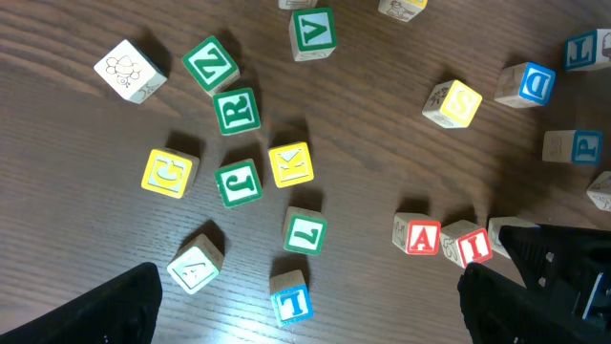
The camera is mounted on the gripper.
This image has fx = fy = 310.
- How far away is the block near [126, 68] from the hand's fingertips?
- 20.2 cm
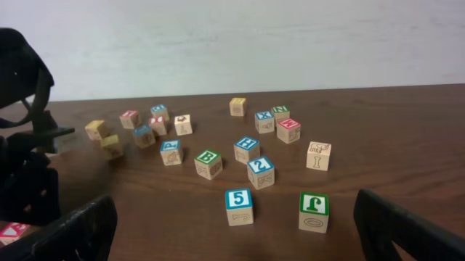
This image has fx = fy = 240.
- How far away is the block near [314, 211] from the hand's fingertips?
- 18.7 cm
